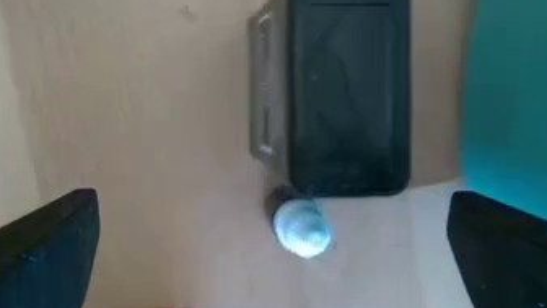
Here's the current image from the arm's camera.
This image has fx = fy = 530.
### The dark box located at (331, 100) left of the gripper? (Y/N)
N

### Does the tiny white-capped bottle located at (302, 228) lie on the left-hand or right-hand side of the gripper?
right

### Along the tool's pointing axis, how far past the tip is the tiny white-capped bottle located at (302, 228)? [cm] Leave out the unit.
5

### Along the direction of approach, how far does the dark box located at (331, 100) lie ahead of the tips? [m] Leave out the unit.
0.02

